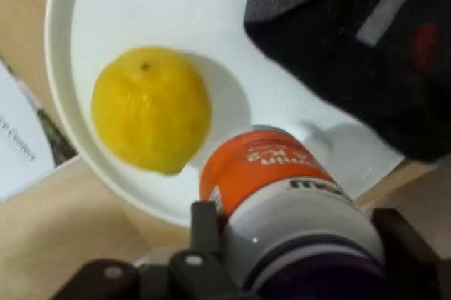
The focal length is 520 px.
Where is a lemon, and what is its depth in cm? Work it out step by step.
Position in the image: (150, 97)
Edges: (94, 88), (208, 126)
Span in pixels = √((208 - 94)² + (126 - 88)²) = 120 px
Real span ≈ 6.6 cm
Distance from the camera = focal length · real span / span in pixels = 520 · 6.6 / 120 = 28.6 cm
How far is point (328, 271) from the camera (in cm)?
12.9
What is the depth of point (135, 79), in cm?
27.0
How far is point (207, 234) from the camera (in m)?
0.141
